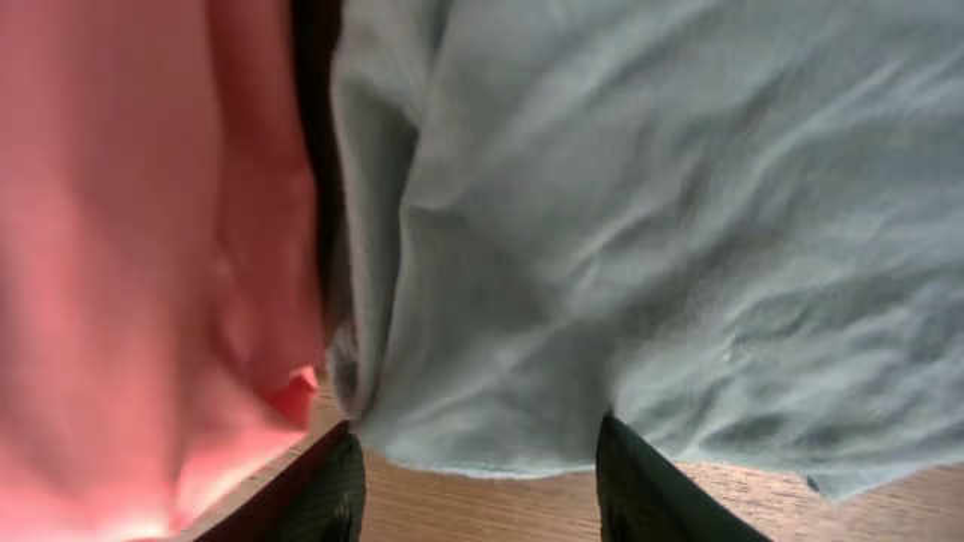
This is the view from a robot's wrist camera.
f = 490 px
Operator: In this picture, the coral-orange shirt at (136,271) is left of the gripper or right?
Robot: left
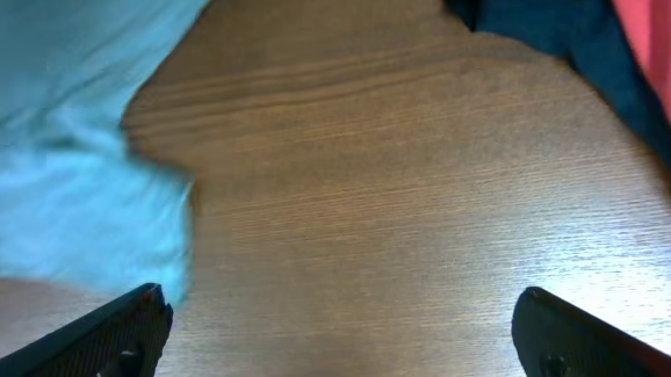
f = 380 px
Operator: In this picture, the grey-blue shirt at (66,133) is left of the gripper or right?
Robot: left
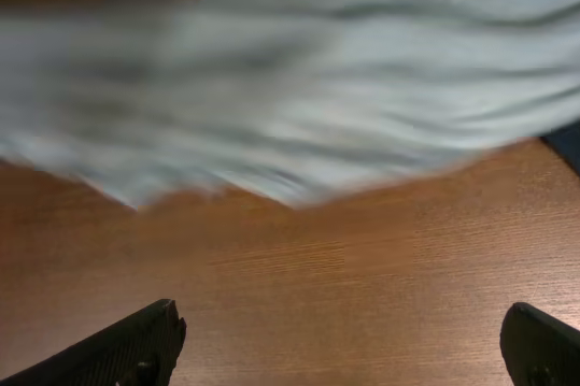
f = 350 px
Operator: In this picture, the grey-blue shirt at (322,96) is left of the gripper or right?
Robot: left
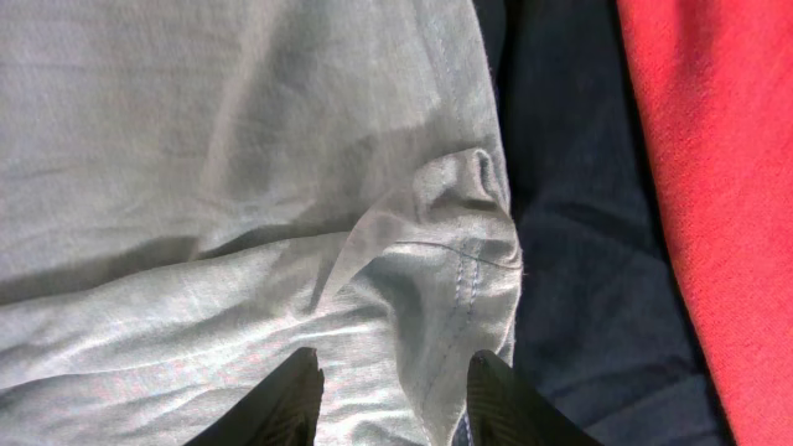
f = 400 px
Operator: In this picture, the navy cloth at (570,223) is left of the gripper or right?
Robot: right
